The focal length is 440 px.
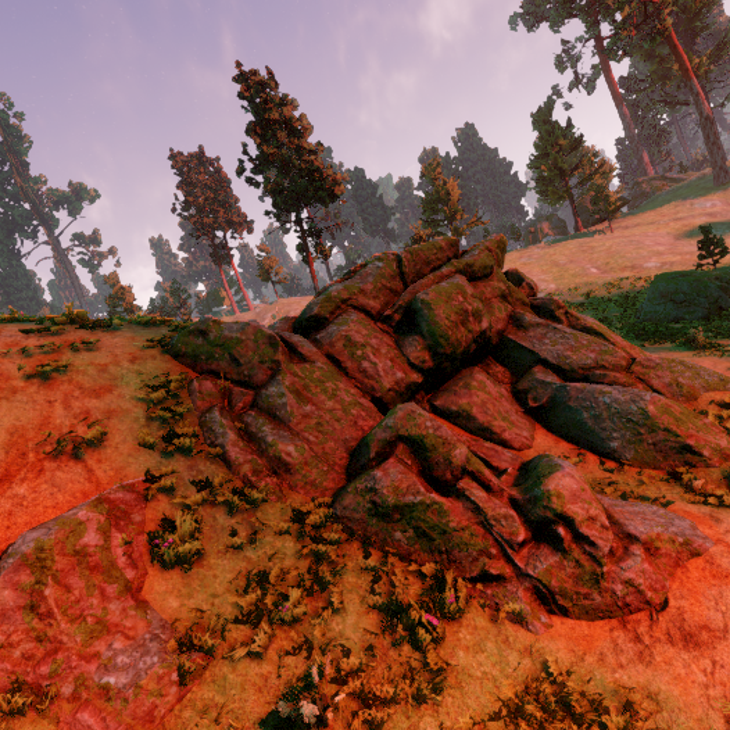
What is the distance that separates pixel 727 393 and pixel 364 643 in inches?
360

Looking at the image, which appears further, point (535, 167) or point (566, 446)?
point (535, 167)

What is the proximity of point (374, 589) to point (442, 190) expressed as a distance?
5645 cm

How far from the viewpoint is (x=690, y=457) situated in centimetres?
800

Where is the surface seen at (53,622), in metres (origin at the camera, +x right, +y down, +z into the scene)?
(-3.17, 2.63, 4.44)

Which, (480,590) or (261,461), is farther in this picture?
(261,461)

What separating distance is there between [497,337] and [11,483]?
965 cm

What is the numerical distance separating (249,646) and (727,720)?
5.10 m

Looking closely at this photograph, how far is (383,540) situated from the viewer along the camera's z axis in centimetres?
615

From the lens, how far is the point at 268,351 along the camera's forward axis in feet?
27.1

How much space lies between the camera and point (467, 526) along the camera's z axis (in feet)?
19.5

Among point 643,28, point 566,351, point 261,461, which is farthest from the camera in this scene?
point 643,28

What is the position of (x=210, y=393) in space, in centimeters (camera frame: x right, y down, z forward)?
(-273, 52, 790)

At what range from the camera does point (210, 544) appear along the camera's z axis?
18.7 feet

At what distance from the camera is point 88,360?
7750mm

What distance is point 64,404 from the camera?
6.71 m

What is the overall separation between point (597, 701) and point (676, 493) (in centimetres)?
415

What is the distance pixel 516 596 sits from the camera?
5629 mm

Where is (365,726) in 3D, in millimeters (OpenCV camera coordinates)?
(9, 3730, 4358)

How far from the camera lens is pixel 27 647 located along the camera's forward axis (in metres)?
4.32

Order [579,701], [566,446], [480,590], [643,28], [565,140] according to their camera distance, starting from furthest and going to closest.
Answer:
1. [643,28]
2. [565,140]
3. [566,446]
4. [480,590]
5. [579,701]

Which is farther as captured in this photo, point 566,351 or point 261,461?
point 566,351

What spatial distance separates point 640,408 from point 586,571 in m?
4.12
